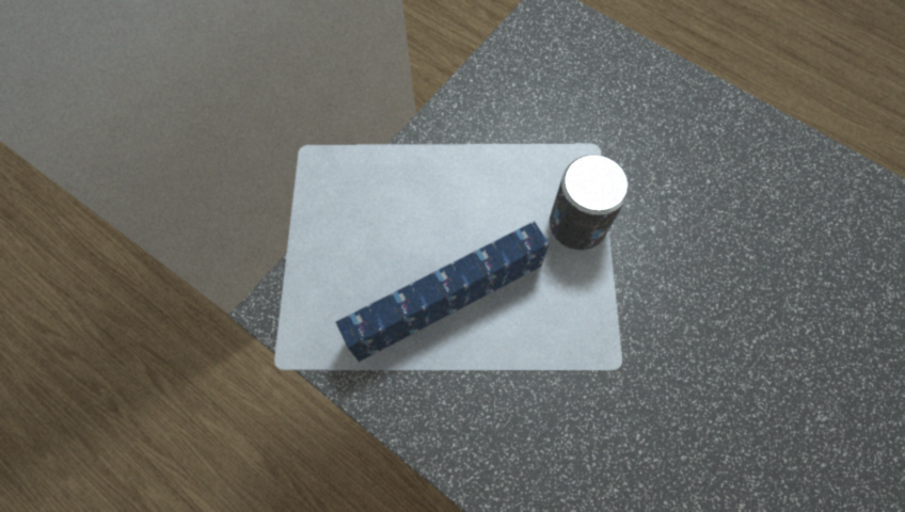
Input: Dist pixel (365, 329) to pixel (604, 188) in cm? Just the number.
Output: 29.9
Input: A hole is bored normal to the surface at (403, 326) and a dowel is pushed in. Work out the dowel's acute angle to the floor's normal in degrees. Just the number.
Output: 90
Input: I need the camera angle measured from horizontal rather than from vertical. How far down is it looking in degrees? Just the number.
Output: 68
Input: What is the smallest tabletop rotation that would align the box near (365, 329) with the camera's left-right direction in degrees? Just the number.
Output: 28
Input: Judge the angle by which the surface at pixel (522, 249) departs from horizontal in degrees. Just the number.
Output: 1
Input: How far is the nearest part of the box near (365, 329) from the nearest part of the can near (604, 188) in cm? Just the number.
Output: 3.4
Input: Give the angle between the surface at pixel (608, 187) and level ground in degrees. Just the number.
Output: 0
